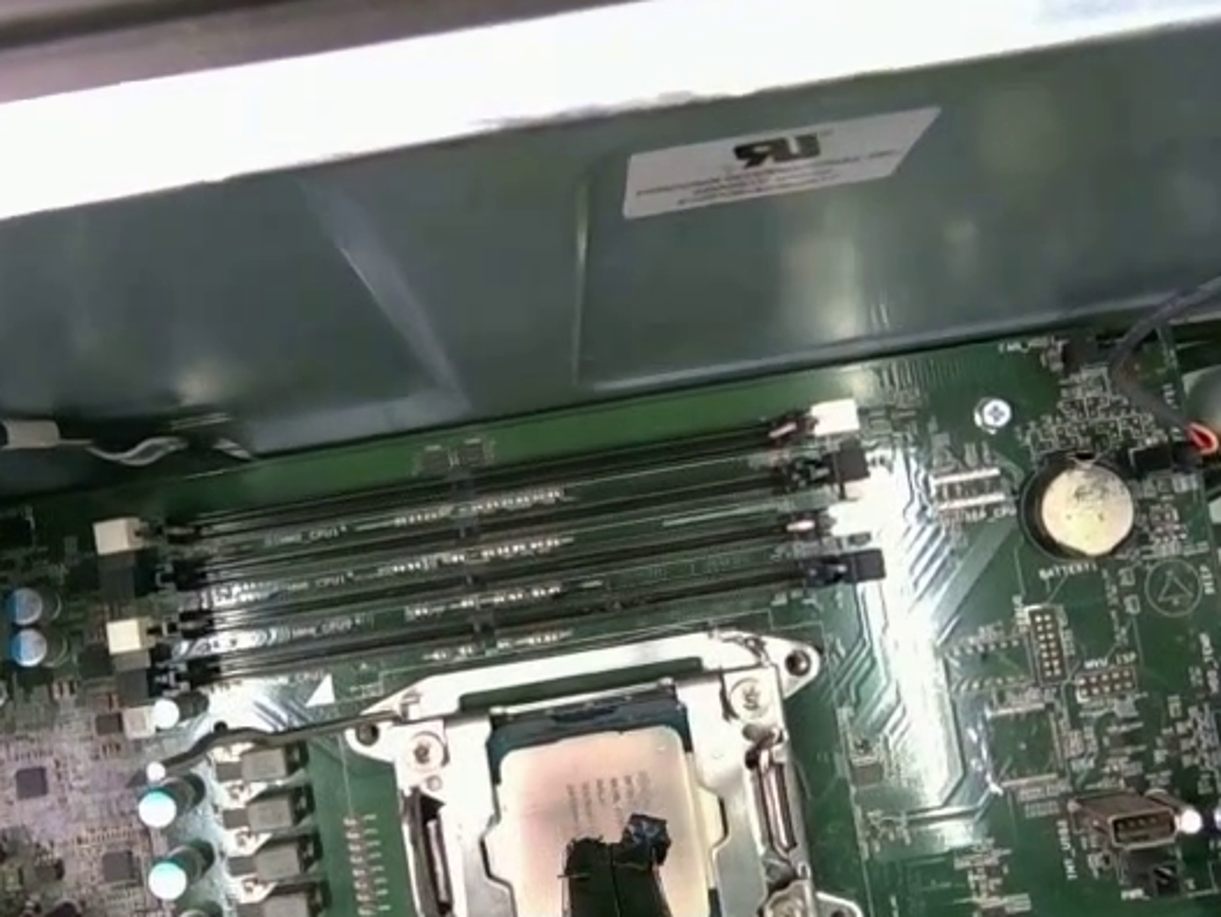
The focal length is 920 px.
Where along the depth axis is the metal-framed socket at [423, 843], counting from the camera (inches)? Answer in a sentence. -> From the viewpoint of this photo, the metal-framed socket at [423, 843] is 7.7 in away.
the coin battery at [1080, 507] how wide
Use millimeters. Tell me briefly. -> The coin battery at [1080, 507] has a width of 24 mm.
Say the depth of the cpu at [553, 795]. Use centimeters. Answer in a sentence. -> The camera is separated from the cpu at [553, 795] by 19.3 cm.
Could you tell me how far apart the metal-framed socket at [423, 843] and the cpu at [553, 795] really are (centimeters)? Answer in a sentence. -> Measured point to point, the metal-framed socket at [423, 843] and the cpu at [553, 795] are 3.0 cm apart.
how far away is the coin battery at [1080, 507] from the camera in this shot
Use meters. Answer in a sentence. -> The range from the camera to the coin battery at [1080, 507] is 0.198 m.
